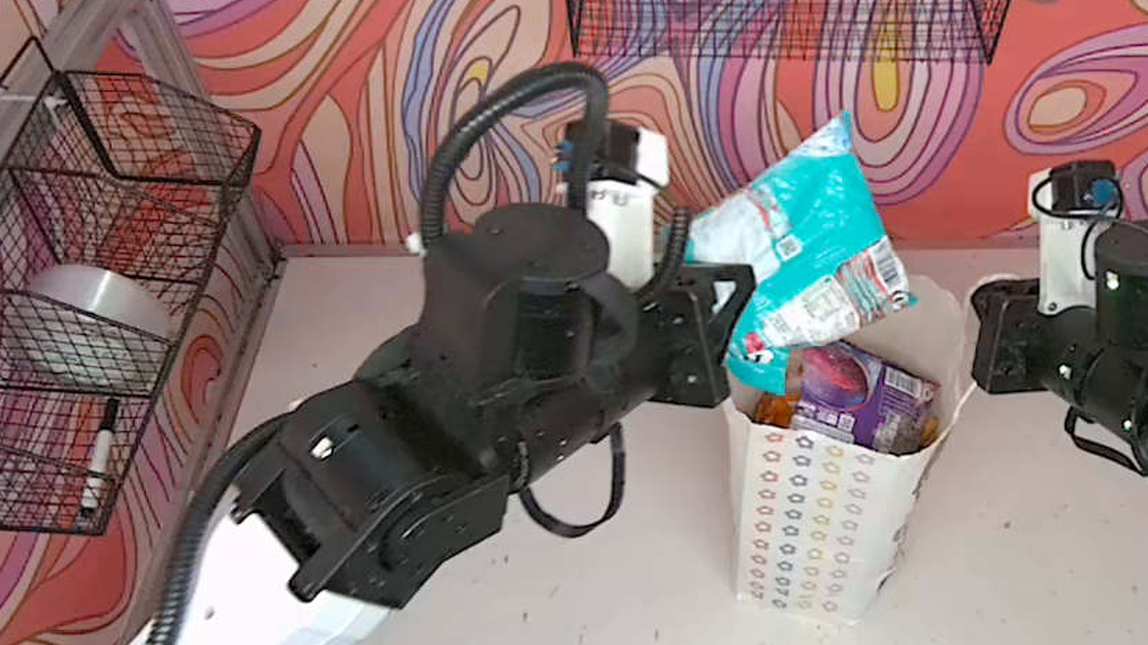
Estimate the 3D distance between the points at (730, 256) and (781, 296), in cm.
4.2
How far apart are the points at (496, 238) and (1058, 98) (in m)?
0.891
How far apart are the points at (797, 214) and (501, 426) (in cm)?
24.1
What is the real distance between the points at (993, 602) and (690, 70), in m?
0.632
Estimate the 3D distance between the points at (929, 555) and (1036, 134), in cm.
51.4
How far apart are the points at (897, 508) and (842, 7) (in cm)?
54.1
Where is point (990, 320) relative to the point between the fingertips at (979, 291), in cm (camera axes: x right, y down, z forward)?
-1.9, 2.4, -9.9
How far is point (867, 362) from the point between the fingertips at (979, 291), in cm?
14.4
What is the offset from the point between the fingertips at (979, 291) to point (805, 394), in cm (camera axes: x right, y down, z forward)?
-11.7, 7.8, 8.7
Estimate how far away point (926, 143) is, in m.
1.186
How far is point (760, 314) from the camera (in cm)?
59.7
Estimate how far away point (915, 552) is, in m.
0.981
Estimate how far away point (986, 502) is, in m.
1.009
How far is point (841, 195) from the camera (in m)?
0.611
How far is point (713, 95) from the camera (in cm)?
113.0
